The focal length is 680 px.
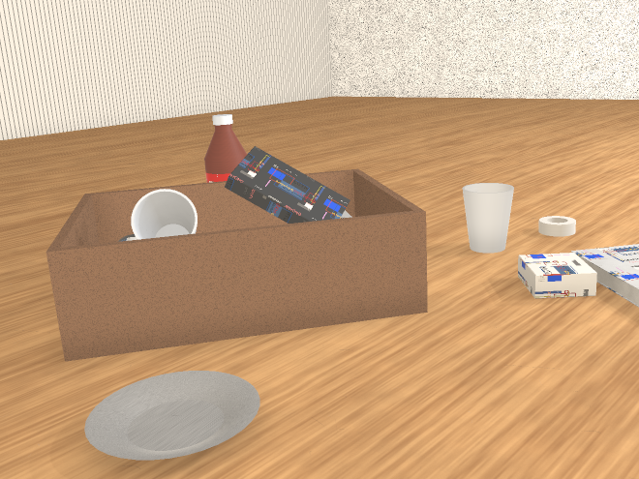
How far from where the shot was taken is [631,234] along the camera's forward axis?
103.7 cm

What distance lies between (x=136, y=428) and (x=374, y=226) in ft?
1.06

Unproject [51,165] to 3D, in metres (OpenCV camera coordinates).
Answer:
(-0.803, -0.221, 2.058)

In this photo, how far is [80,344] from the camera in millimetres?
717

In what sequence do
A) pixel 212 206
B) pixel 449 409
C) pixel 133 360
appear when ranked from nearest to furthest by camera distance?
pixel 449 409 < pixel 133 360 < pixel 212 206

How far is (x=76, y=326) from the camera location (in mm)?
711

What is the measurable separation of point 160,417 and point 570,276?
49.4cm

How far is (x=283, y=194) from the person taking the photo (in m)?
0.84

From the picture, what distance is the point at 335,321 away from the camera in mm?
768

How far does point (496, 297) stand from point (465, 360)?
0.581ft

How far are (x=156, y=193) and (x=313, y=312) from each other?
0.779 feet

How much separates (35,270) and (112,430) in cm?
55.3

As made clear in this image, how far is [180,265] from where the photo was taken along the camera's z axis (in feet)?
2.35

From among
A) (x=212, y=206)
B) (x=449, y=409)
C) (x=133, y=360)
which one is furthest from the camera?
(x=212, y=206)

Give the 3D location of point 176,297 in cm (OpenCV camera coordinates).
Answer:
(-15.1, 6.1, 72.4)

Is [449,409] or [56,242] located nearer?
[449,409]

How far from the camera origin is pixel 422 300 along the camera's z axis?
783mm

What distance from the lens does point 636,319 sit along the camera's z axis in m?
0.73

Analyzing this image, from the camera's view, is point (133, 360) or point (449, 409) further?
point (133, 360)

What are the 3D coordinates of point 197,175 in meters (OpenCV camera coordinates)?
(-0.312, -0.164, 1.755)

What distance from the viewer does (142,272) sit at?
710mm

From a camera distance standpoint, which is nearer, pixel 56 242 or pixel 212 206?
pixel 56 242

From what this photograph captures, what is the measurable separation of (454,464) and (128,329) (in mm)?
380
